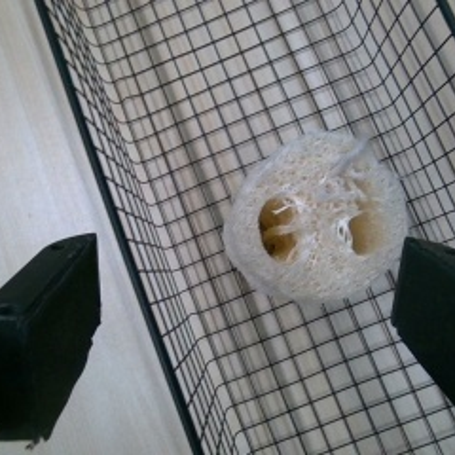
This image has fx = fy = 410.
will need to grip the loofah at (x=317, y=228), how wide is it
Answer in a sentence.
In reality, the loofah at (x=317, y=228) is 6.4 cm wide.
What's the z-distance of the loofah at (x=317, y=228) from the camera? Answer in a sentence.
The estimated depth of the loofah at (x=317, y=228) from the camera is 14.8 cm.
